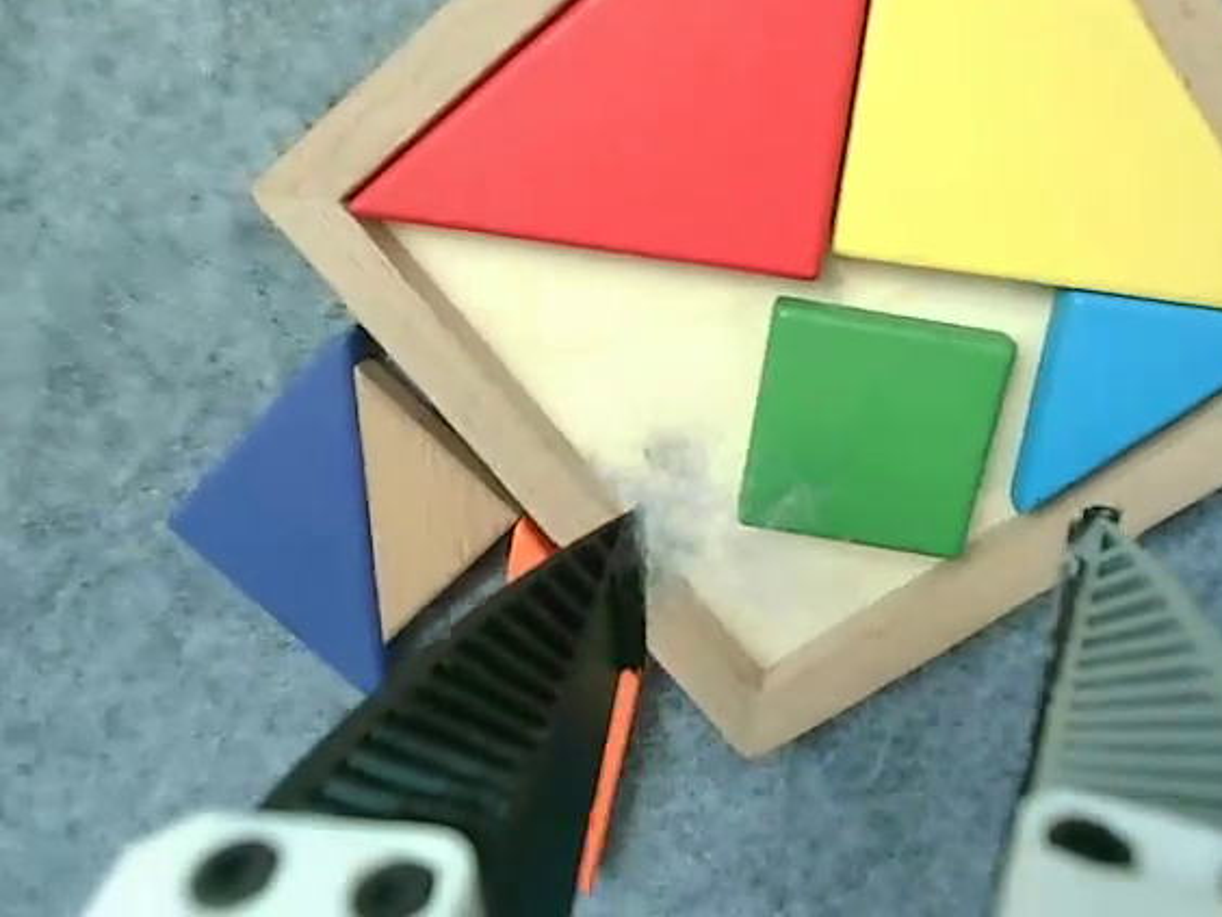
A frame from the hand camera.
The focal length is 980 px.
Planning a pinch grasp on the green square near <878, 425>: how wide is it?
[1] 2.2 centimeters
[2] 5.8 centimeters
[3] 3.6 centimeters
[3]
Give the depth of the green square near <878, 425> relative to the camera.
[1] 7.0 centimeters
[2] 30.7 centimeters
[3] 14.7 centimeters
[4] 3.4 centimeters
[3]
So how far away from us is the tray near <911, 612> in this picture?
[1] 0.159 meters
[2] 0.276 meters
[1]
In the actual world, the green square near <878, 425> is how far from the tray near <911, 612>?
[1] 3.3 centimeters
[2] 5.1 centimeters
[1]
